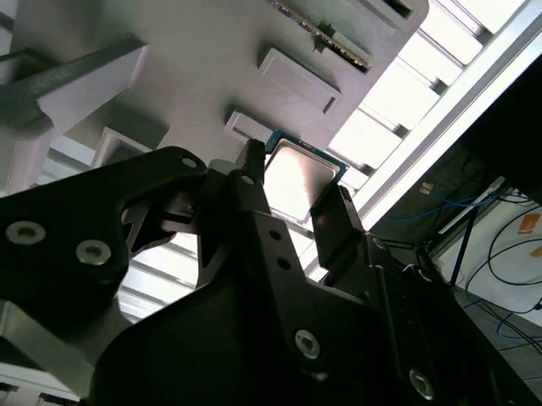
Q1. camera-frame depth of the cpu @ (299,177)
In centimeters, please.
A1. 14.9 centimeters

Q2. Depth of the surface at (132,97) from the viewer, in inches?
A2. 9.2 inches

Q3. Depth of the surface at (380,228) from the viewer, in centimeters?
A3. 140.1 centimeters

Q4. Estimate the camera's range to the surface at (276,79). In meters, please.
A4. 0.220 meters

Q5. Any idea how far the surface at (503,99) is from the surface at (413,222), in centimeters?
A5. 54.3 centimeters

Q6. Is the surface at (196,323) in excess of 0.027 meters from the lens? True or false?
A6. true

